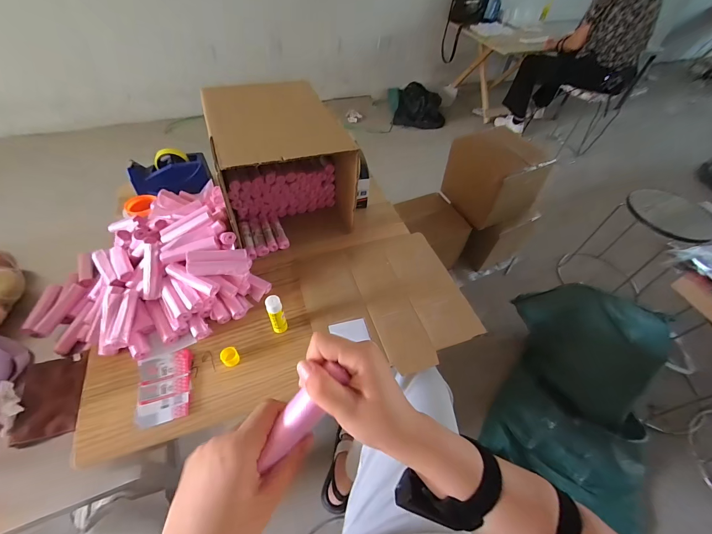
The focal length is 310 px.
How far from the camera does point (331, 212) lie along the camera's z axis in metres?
0.915

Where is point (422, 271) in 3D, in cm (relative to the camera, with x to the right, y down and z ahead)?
(16.8, 1.1, 78.8)

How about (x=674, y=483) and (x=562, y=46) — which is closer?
(x=674, y=483)

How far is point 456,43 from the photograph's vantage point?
2.332 metres

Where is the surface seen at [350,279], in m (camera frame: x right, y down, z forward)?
(-0.014, 0.032, 0.750)

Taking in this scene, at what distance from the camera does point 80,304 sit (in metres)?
0.723

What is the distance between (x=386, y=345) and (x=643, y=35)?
2.386 meters

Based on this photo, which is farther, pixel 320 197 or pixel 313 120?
pixel 320 197

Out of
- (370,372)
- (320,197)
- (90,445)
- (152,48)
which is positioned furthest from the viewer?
(152,48)

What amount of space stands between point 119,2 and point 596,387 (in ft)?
9.893

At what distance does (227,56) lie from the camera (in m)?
2.169

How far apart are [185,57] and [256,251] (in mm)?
2117

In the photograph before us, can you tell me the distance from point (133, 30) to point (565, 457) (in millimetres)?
3028

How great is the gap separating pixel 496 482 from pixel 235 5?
2718mm

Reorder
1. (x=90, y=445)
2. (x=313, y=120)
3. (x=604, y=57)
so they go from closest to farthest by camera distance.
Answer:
(x=90, y=445) < (x=313, y=120) < (x=604, y=57)

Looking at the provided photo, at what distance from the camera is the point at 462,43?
2.314m

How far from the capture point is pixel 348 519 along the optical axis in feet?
1.596

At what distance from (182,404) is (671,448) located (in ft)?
4.447

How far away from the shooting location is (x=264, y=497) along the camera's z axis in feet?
0.771

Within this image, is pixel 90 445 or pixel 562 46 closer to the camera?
pixel 90 445

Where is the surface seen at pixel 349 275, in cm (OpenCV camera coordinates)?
(-1.7, 2.1, 75.7)

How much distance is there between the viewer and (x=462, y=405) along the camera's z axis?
3.815 ft

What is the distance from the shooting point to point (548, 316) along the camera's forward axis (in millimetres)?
978
